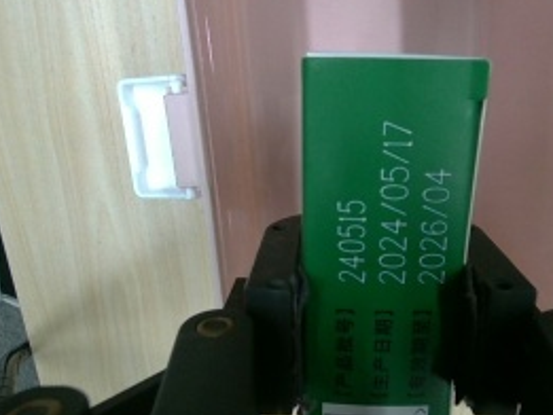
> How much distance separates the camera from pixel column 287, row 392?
8.0 centimeters
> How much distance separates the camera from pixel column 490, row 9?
26.0 centimeters
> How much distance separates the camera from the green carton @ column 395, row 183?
7.3 centimeters
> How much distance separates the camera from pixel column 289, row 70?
27.9 centimeters
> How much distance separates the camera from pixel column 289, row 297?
7.6 centimeters
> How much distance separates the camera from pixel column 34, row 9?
27.6 centimeters
